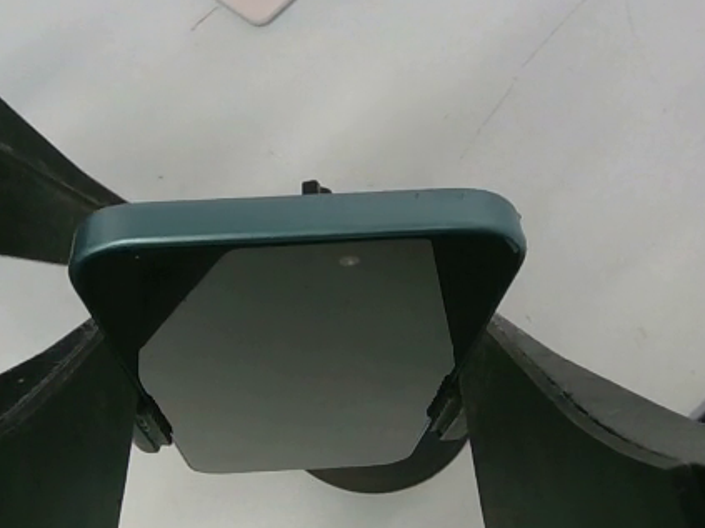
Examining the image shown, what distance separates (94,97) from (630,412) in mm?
423

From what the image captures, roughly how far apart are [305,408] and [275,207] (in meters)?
0.069

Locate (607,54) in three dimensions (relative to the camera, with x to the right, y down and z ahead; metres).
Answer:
(0.151, -0.125, 0.391)

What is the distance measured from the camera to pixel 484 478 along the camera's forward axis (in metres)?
0.133

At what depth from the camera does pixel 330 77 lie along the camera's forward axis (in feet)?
1.346

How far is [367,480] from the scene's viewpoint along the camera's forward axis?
12.53 inches

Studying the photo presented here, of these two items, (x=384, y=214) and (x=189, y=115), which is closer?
(x=384, y=214)

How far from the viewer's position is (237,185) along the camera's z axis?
0.392 meters

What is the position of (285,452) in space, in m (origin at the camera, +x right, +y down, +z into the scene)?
(-0.018, 0.051, 0.176)

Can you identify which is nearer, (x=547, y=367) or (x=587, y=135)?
(x=547, y=367)

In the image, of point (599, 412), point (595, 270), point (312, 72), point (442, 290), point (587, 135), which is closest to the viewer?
point (599, 412)

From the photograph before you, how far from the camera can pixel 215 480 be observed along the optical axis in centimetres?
33.3

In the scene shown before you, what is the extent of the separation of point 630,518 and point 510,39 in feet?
1.231

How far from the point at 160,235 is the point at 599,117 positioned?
1.115 feet

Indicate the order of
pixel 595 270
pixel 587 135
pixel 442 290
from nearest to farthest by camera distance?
pixel 442 290 → pixel 595 270 → pixel 587 135

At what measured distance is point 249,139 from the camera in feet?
1.317

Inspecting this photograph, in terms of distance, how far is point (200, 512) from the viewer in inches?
12.95

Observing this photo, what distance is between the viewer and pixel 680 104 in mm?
374

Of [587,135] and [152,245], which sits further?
[587,135]

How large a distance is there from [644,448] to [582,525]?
0.018 metres

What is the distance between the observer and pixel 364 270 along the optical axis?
0.103 metres

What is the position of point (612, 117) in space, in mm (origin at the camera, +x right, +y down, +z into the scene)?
(147, -83, 376)

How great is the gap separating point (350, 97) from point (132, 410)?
305 mm
